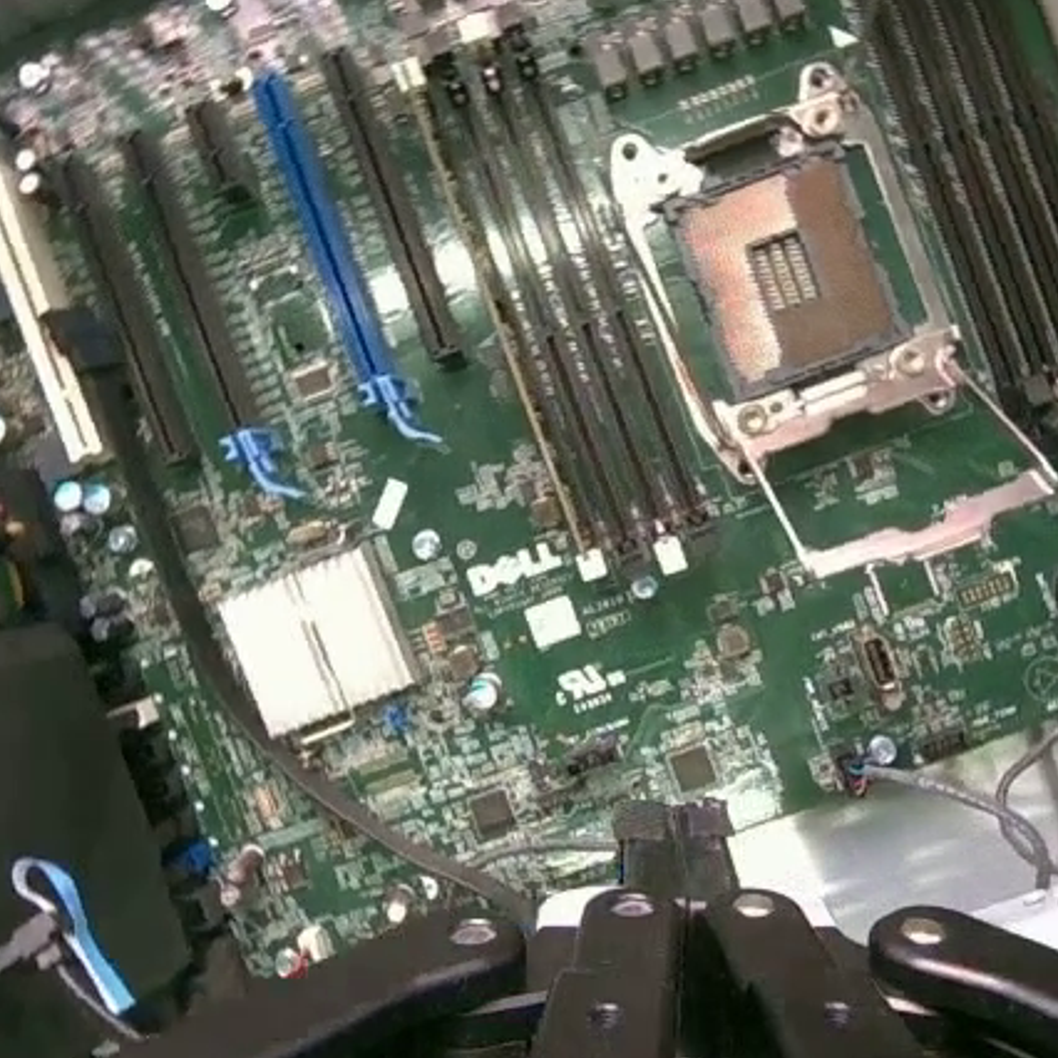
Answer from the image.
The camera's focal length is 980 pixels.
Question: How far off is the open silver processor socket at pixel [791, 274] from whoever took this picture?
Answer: Approx. 27.2 centimeters.

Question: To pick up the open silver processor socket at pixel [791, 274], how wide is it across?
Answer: Approx. 7.7 centimeters.

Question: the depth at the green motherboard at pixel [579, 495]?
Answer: Approx. 27.1 centimeters.

